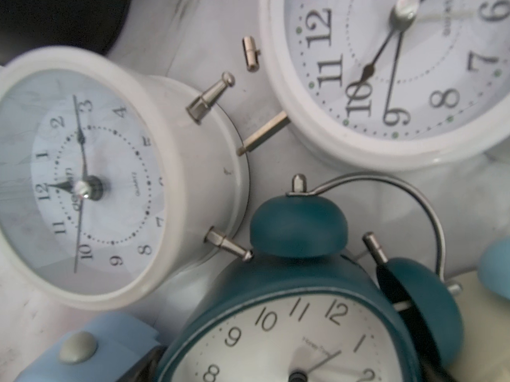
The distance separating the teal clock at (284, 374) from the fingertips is 0.01 m.
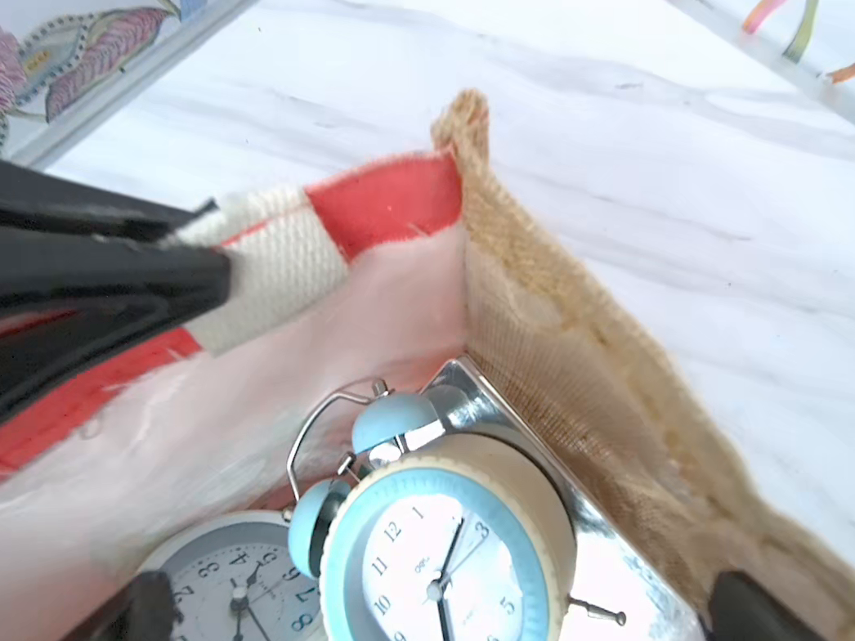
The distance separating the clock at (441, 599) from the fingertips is 0.09 m.
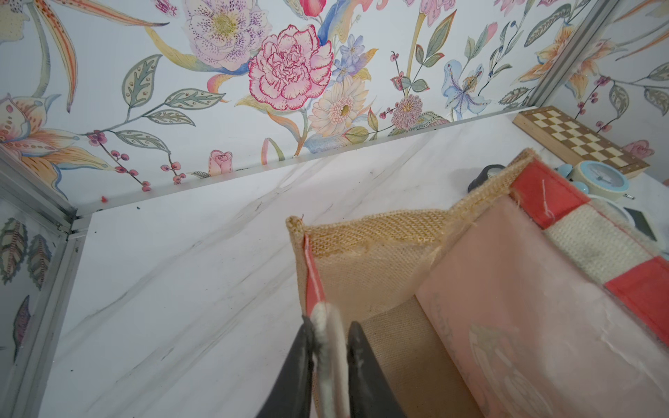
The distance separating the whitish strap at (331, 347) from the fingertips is 0.01 m.
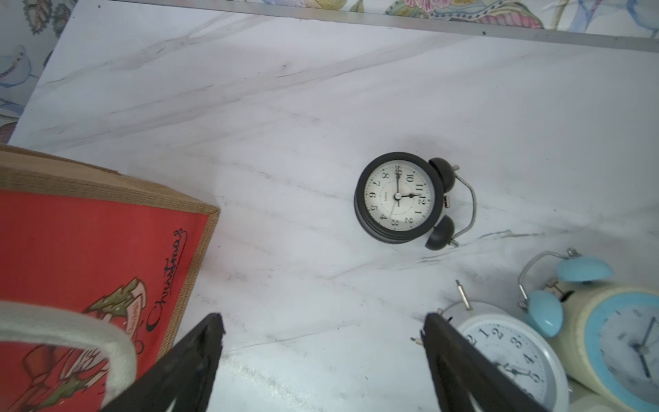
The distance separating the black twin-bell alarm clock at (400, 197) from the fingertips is 0.16 m.
